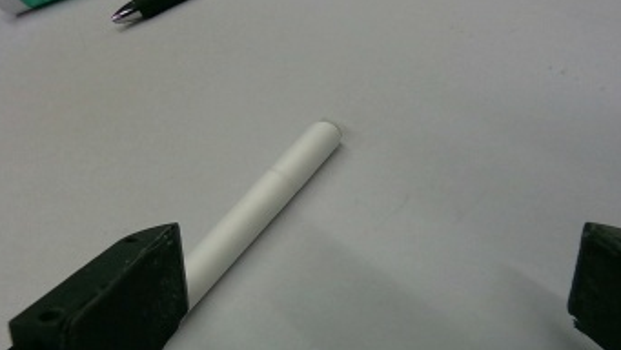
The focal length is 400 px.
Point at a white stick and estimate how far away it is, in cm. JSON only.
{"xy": [255, 210], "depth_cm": 13.9}
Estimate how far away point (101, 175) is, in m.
0.170
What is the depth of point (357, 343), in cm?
11.5
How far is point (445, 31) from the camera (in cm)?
17.5
